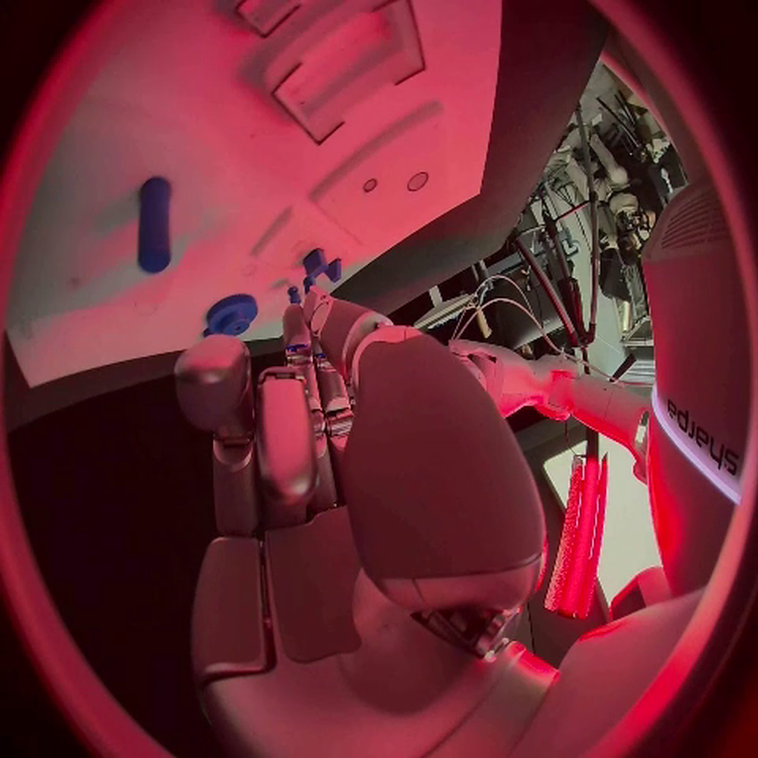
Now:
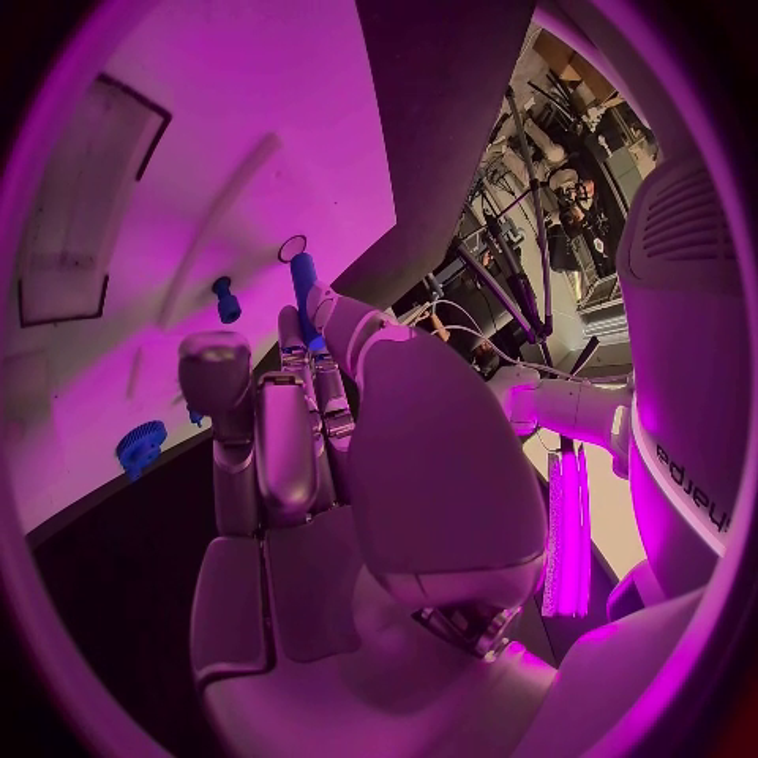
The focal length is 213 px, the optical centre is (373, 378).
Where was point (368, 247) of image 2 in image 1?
[455, 208]
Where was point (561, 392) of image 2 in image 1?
[596, 387]
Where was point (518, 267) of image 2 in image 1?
[570, 273]
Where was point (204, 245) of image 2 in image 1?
[377, 152]
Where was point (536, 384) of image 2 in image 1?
[575, 375]
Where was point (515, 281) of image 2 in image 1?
[565, 284]
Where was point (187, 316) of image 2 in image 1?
[337, 200]
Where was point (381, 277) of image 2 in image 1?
[453, 242]
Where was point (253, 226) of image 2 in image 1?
[406, 155]
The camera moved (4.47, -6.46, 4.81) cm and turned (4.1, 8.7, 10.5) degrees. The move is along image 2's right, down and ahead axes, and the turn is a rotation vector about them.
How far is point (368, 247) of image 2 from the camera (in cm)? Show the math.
Match in image 1: (455, 208)
Lens distortion: too large to triangulate
Depth ≈ 22.0 cm
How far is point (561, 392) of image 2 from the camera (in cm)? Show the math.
Match in image 1: (596, 387)
Lens distortion: too large to triangulate
Depth ≈ 32.5 cm
